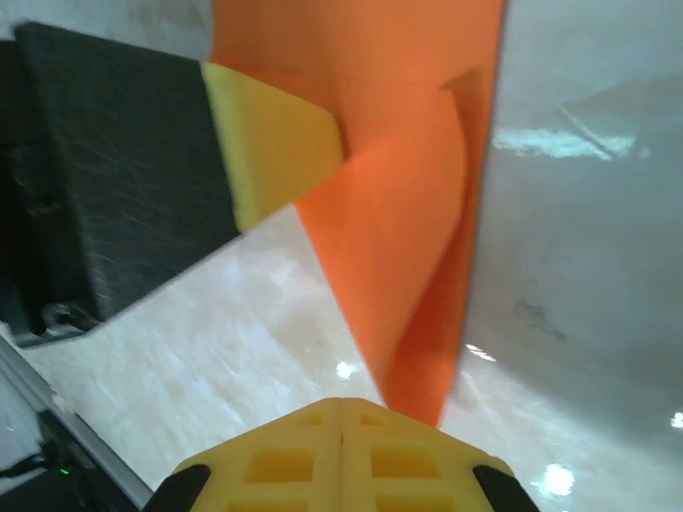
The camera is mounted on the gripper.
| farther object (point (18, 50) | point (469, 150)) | Point (469, 150). |
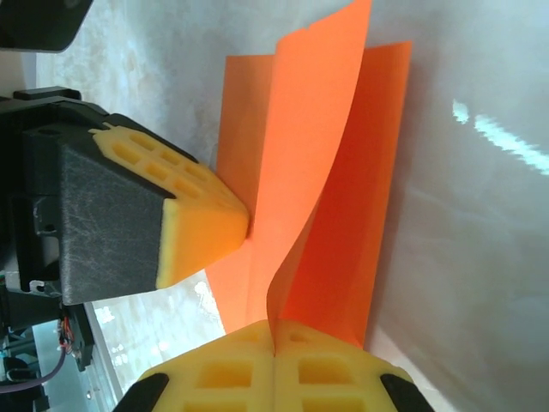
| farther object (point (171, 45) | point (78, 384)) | Point (78, 384). |
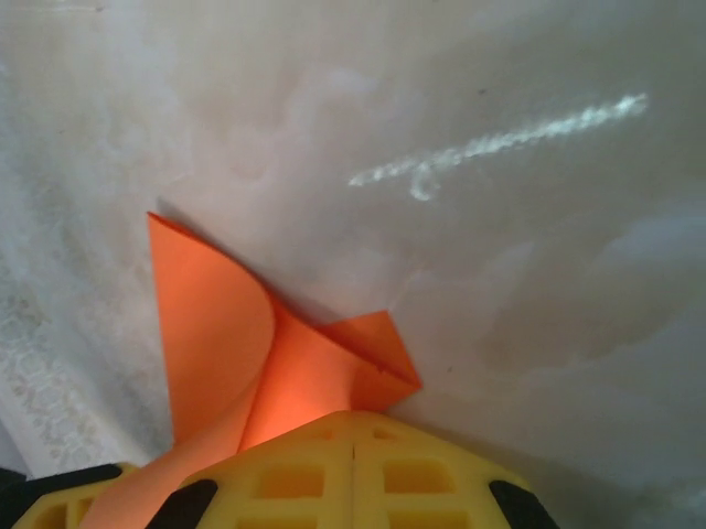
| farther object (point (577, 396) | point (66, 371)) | Point (66, 371). |
